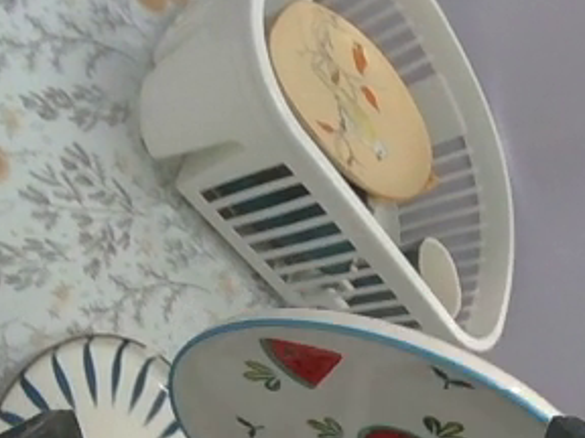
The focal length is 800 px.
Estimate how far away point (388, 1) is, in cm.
79.2
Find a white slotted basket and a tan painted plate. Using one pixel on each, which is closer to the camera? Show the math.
White slotted basket: at (214, 82), depth: about 57.9 cm
Tan painted plate: at (352, 100), depth: about 72.6 cm
Depths: 57.9 < 72.6
Closer: white slotted basket
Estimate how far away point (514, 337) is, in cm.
89.5
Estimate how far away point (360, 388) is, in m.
0.329
